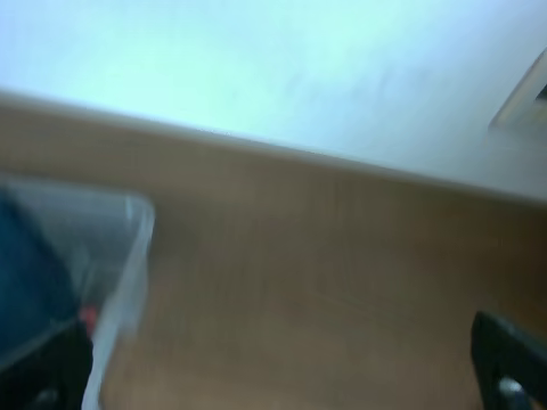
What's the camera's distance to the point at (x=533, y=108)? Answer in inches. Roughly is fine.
22 inches

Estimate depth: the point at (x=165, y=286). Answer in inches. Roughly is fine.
18 inches

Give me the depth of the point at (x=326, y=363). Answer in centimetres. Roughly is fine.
44 centimetres

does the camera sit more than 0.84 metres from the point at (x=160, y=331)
No

